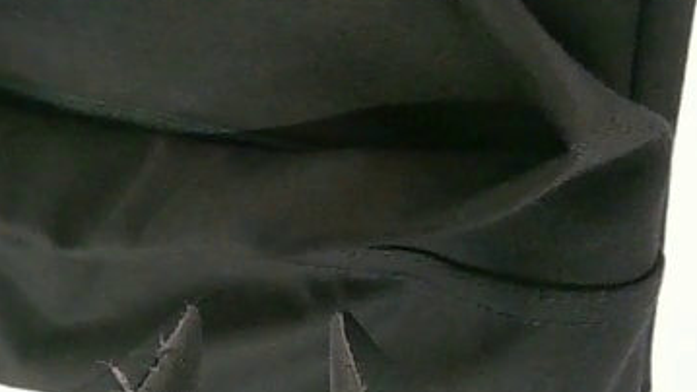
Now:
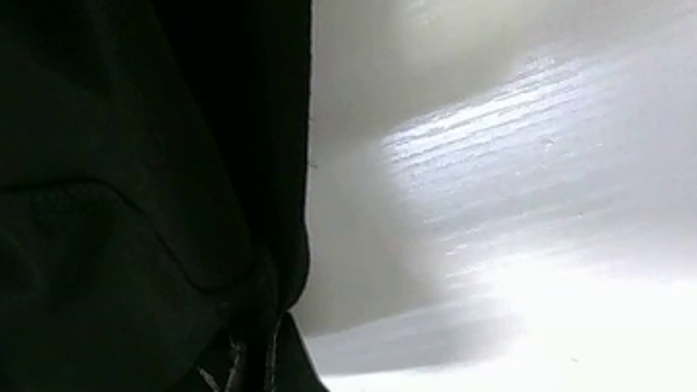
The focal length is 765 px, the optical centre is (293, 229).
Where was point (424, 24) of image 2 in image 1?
out of view
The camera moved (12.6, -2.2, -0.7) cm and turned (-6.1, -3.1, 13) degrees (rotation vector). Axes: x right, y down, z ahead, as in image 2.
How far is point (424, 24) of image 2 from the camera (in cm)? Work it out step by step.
In image 1: out of view, so can't triangulate
Depth by eye ≈ 13.7 cm
